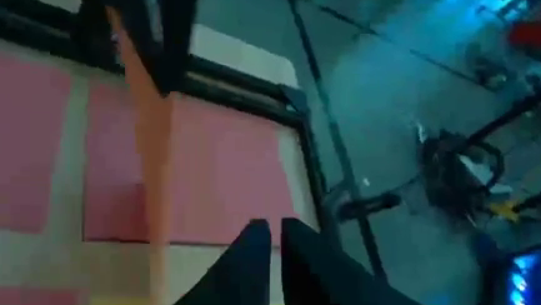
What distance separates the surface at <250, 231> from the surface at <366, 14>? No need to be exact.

3660 millimeters

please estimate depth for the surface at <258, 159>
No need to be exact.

647 millimeters

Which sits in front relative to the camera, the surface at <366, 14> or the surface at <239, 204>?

the surface at <239, 204>

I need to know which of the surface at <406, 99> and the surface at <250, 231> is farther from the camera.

the surface at <406, 99>

